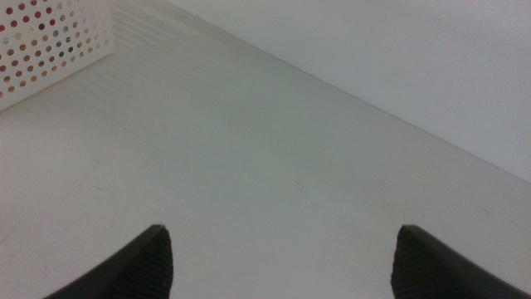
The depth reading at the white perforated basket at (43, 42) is 20.4 in.
